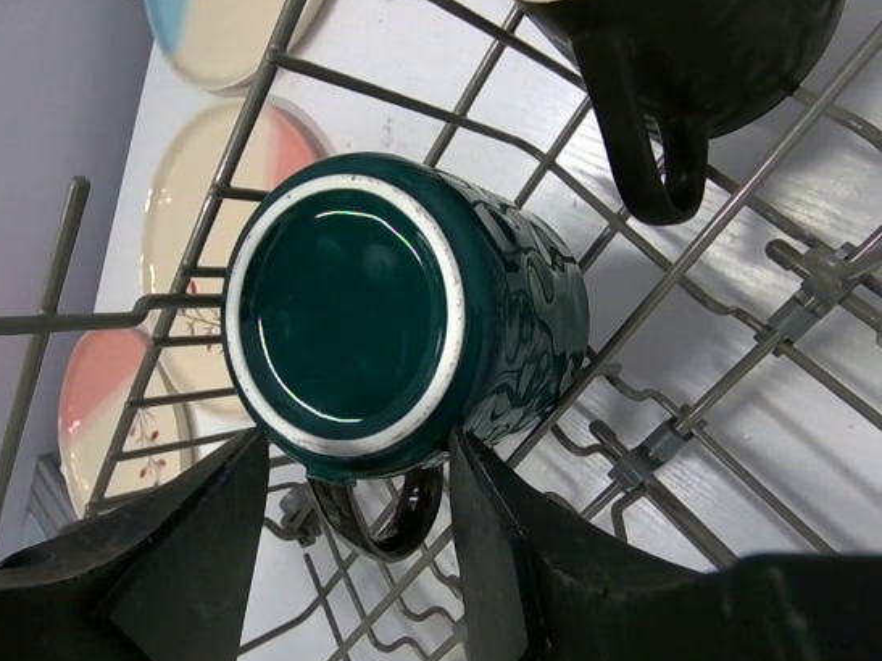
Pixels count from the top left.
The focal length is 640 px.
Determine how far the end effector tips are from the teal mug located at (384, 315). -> Approx. 1.2 inches
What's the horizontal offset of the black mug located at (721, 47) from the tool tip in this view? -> Right: 3.7 inches
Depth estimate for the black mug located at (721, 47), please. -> Approx. 6.4 inches
